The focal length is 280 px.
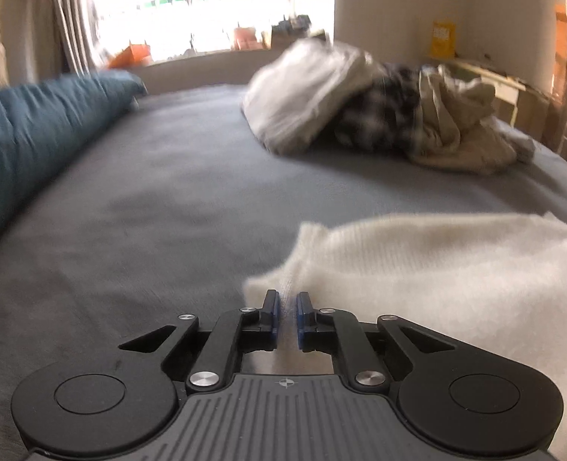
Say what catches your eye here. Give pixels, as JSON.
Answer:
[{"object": "teal pillow", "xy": [42, 127]}]

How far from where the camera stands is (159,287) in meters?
0.225

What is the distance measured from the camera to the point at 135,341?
2.93 inches

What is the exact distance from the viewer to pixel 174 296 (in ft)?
0.714

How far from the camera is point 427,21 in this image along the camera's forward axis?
1381mm

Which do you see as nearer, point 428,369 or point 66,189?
point 428,369

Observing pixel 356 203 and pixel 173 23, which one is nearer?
pixel 356 203

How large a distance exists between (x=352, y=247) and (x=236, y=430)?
20.0cm

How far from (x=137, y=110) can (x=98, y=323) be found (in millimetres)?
804

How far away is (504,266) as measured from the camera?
20.3cm

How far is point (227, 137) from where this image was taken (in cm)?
49.7

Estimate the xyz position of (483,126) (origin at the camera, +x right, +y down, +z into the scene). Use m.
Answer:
(0.366, -0.191, 0.390)

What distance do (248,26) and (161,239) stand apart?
2005 mm

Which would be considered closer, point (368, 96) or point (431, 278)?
point (431, 278)

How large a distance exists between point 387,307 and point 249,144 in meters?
0.366

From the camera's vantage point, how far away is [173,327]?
0.289 ft

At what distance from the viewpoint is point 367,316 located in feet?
0.556

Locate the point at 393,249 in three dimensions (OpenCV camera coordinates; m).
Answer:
(0.095, 0.016, 0.230)
